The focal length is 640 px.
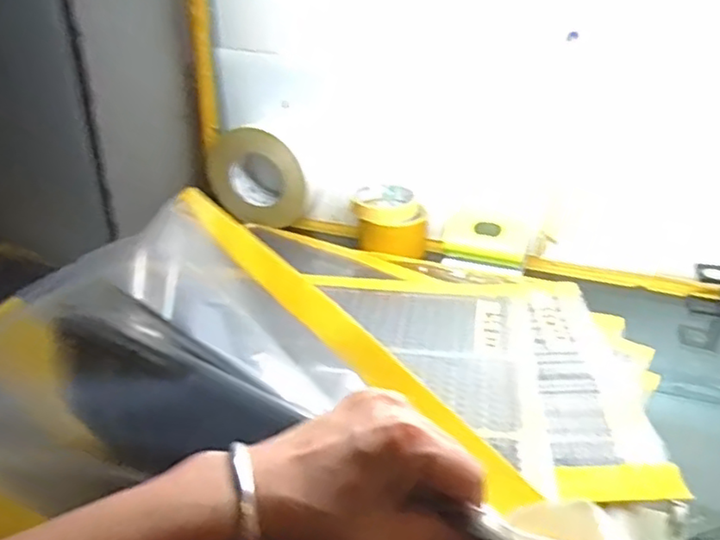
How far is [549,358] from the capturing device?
0.627 meters

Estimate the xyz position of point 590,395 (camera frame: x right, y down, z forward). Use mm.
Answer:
(213, 116, 574)

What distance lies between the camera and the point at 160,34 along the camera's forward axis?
1.129 metres

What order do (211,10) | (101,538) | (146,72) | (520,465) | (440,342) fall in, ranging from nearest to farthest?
(101,538) → (520,465) → (440,342) → (211,10) → (146,72)

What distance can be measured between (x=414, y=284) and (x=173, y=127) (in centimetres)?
66.4

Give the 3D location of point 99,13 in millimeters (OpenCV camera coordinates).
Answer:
(-397, -395, 1037)

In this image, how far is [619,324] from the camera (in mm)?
683

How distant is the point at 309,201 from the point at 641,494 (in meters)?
0.583

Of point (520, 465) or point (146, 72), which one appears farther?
point (146, 72)

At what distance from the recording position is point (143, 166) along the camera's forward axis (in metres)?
1.198

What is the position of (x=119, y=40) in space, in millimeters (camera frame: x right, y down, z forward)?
(-382, -368, 1076)

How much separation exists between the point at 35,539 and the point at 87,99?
3.129ft

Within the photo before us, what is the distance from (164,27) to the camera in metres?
1.124

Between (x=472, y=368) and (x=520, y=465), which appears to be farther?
(x=472, y=368)

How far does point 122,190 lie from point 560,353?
874 millimetres

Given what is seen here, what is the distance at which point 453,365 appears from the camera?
2.041 ft

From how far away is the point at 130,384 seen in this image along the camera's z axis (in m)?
0.434

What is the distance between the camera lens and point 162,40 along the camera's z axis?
1.136 m

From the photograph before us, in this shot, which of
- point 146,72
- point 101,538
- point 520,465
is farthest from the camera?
point 146,72

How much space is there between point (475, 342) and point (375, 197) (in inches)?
11.38

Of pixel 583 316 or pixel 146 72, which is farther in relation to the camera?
pixel 146 72

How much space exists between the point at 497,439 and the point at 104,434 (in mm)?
295

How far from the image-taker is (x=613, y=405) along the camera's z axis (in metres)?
0.558
